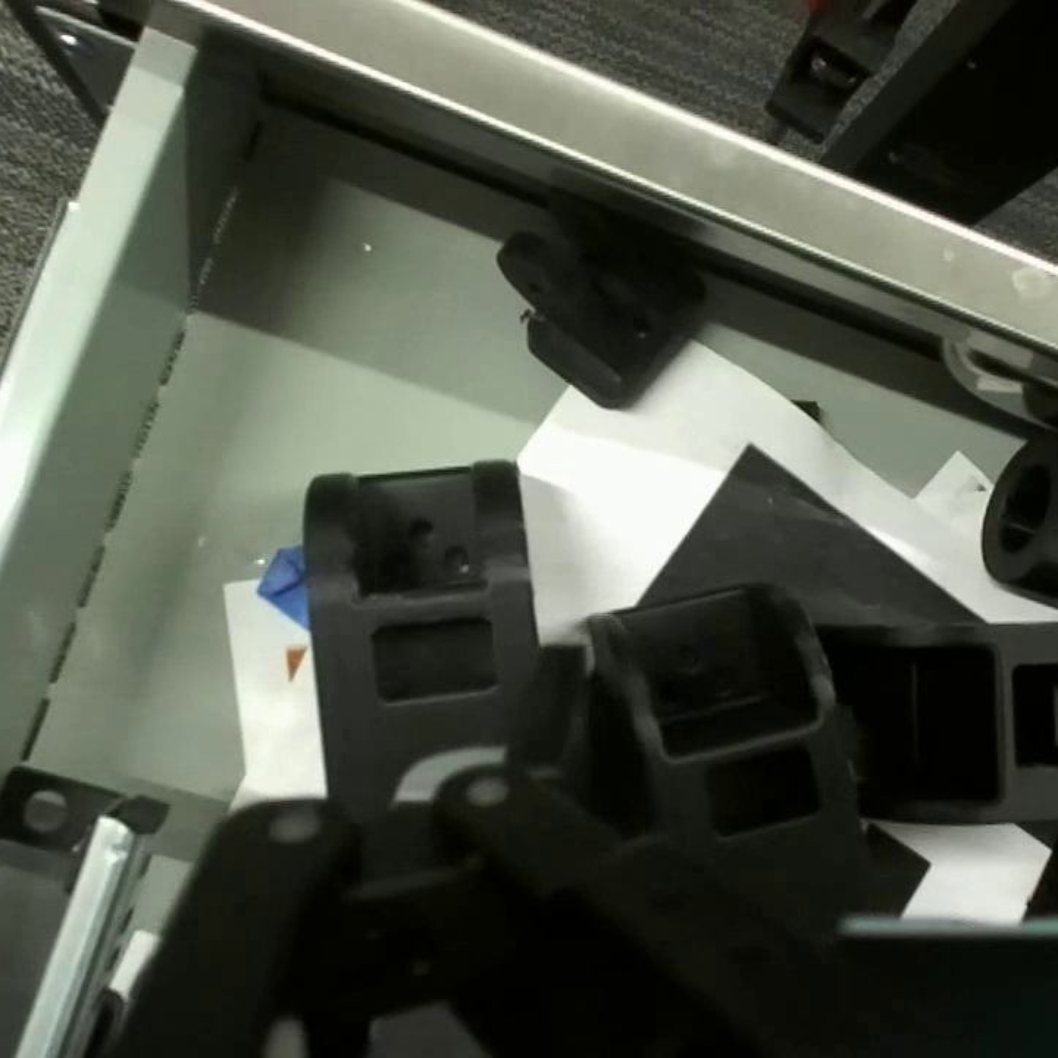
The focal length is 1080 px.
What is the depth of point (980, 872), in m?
0.29
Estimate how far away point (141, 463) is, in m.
0.25
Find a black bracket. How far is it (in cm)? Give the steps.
Position in the image: (423, 626)
Edges: (407, 473), (436, 754)
Span in pixels = √((436 - 407)² + (754 - 473)²) = 282 px
Actual span ≈ 6.2 cm
Depth = focal length · actual span / span in pixels = 1080 · 6.2 / 282 = 23.7 cm
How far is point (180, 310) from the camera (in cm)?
24.7
